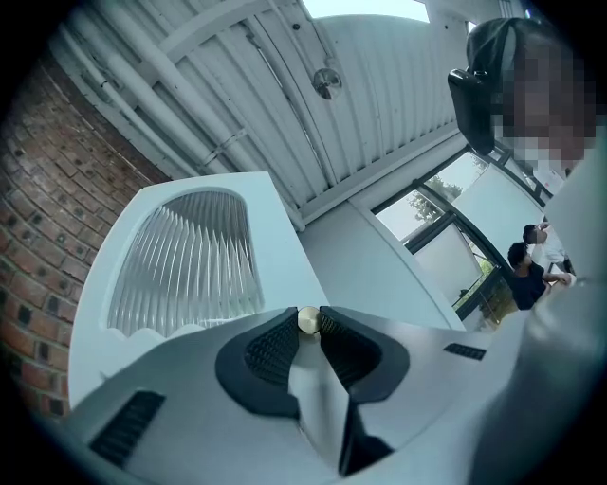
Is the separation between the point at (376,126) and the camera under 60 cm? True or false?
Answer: false
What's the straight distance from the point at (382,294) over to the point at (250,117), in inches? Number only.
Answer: 67.2
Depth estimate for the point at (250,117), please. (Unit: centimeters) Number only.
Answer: 87.2
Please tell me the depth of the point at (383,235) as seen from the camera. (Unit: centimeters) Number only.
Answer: 123.1
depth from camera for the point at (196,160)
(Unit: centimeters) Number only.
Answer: 66.8
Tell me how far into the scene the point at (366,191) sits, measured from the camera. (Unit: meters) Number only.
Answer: 1.545
